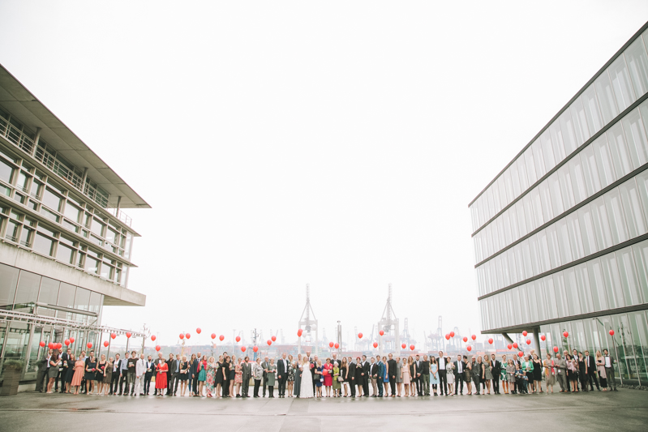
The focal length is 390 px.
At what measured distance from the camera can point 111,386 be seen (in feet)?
53.9

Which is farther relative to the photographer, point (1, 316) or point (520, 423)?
point (1, 316)

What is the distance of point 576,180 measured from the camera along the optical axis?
25578 millimetres

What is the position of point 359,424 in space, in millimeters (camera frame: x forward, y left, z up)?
(9508, -870, -5082)

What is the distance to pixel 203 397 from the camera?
51.4 feet

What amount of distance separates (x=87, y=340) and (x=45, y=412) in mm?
15519

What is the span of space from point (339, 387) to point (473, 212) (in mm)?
31176

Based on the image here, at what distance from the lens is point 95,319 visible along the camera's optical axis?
1037 inches

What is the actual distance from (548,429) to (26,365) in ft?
68.9

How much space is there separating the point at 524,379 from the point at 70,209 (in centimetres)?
2649

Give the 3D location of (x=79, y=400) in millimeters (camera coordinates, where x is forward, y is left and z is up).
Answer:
(13742, 8603, -6517)

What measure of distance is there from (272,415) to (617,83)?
2468 centimetres

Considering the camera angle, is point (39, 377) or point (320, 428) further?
point (39, 377)

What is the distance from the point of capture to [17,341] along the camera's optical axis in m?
18.0

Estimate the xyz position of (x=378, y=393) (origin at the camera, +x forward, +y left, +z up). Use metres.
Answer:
(16.70, -2.33, -7.61)

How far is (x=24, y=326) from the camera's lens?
18.5 meters

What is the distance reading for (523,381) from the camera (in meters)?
16.1

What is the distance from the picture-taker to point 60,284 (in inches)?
895

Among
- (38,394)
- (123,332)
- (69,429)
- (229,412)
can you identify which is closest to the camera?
(69,429)

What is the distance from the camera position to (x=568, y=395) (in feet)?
50.2

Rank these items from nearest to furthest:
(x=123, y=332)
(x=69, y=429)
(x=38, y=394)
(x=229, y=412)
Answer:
(x=69, y=429) → (x=229, y=412) → (x=38, y=394) → (x=123, y=332)

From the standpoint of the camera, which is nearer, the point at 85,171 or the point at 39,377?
the point at 39,377

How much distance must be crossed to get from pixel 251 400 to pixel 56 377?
9.00m
